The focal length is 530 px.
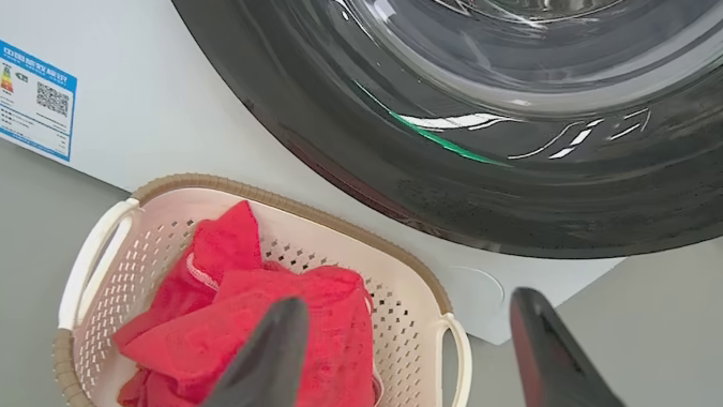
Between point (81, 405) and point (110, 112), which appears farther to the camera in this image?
point (110, 112)

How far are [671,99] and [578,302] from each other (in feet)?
1.631

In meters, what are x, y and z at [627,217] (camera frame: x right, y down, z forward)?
(0.184, 0.010, 0.340)

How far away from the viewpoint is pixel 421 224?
1.279 ft

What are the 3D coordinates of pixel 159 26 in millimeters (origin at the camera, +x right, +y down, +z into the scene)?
(-138, -122, 375)

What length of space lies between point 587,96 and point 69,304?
1.138 ft

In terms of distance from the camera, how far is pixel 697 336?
2.784ft

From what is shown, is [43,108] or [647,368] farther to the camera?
[647,368]

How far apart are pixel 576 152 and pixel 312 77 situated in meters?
0.189

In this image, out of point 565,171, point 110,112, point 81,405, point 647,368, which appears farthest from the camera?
point 647,368

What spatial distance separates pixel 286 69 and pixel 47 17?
0.181m

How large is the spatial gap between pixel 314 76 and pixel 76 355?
22.2 centimetres

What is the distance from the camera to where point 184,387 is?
344mm

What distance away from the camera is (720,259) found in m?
1.069

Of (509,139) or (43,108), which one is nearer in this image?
(509,139)

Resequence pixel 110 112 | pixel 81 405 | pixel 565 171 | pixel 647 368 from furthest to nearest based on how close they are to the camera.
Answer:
pixel 647 368, pixel 110 112, pixel 565 171, pixel 81 405

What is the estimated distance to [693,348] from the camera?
0.818 meters

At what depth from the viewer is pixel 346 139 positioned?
370 millimetres

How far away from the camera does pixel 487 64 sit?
0.369m

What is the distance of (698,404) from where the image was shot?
2.425 feet

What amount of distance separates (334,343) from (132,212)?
0.168 meters

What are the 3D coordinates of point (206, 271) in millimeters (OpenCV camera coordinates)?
(-120, 54, 420)

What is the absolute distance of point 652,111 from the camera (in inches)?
12.83
